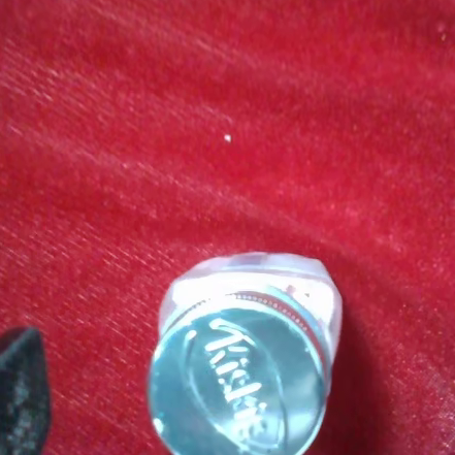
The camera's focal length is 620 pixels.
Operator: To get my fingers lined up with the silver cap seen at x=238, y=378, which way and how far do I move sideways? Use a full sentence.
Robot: The lateral offset of the silver cap seen at x=238, y=378 from the gripper fingertips is 0.7 cm left.
